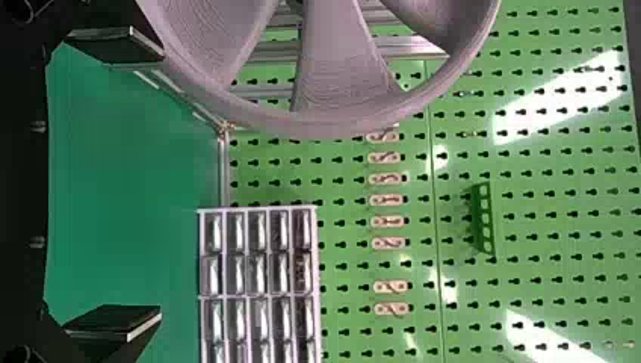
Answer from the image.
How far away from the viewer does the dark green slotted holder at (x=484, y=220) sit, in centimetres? 72.1 centimetres
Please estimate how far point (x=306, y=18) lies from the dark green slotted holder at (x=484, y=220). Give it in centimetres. 64.2 centimetres
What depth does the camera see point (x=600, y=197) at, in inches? 30.0 inches
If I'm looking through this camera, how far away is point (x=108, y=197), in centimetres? 37.6 centimetres
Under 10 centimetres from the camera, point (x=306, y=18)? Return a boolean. False
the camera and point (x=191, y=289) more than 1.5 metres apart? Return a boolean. False
